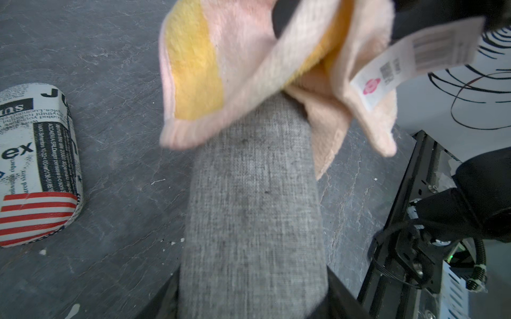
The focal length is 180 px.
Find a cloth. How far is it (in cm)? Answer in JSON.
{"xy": [254, 261], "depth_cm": 6.6}
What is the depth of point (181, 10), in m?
0.108
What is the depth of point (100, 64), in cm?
27.3
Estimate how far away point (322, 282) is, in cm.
6.9
